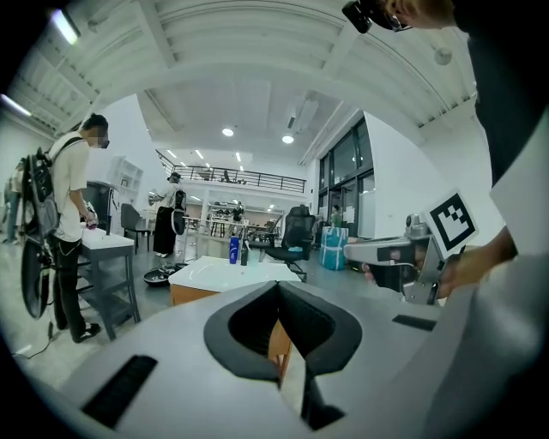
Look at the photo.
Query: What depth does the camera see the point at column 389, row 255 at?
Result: about 0.13 m
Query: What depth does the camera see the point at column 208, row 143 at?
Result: about 5.60 m
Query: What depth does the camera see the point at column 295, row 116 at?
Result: about 3.72 m
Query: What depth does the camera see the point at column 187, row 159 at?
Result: about 5.92 m
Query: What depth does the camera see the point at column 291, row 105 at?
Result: about 3.61 m
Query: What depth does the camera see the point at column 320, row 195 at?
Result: about 5.60 m
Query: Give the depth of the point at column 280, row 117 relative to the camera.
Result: about 4.52 m
